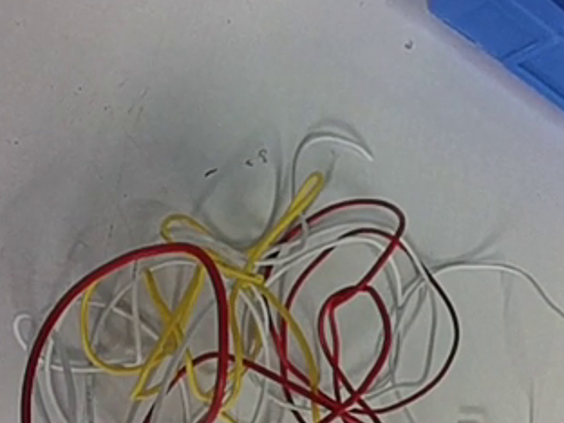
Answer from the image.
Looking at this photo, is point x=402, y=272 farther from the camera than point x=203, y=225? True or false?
True.
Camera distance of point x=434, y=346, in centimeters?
It's roughly 23.5 centimetres from the lens.
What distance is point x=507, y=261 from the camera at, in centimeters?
Its depth is about 25.7 centimetres.
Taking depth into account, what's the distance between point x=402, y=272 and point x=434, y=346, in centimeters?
Best guess: 3.4 centimetres.
